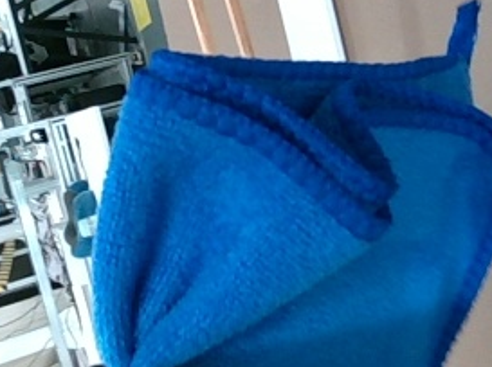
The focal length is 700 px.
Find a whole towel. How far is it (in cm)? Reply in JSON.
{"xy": [305, 214], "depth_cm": 13.6}
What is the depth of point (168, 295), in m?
0.14
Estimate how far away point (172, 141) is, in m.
0.14
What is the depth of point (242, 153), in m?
0.14
